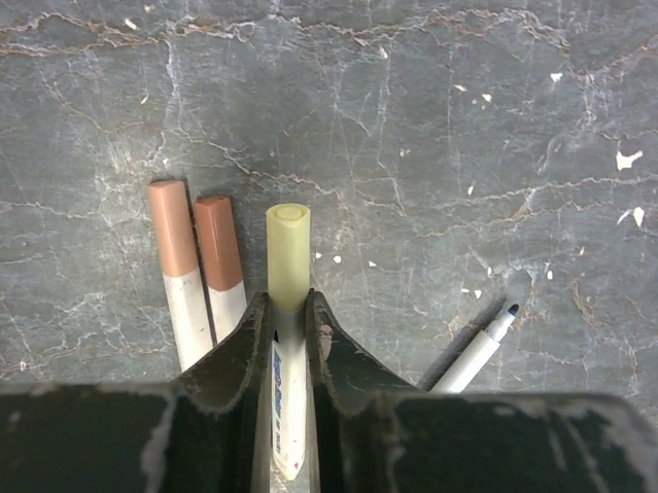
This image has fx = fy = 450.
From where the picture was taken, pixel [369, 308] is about 6.9 inches away.
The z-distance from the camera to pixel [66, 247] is 5.7 inches.
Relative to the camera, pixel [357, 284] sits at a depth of 6.7 inches.
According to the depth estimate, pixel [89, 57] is 5.1 inches from the camera.
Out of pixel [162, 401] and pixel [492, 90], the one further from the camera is pixel [492, 90].
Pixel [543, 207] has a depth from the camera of 7.0 inches.
